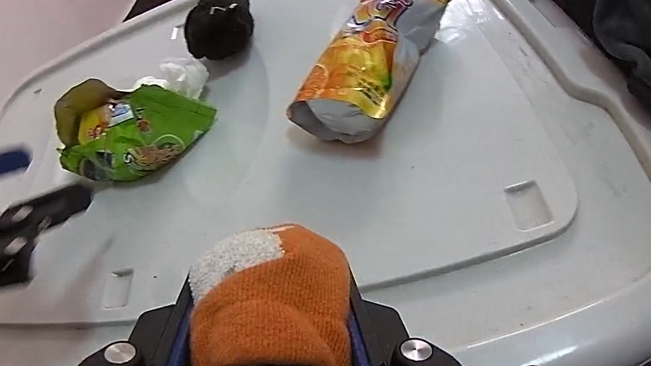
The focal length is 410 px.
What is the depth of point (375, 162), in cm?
22.0
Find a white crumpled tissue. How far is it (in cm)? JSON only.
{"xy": [184, 76], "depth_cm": 29.6}
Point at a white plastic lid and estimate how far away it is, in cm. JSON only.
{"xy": [565, 129], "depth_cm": 18.5}
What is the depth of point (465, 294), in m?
0.159
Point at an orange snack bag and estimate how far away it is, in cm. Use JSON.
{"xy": [366, 69], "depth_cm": 21.1}
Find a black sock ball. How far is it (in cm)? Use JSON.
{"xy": [220, 23], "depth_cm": 30.9}
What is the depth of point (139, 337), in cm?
8.4
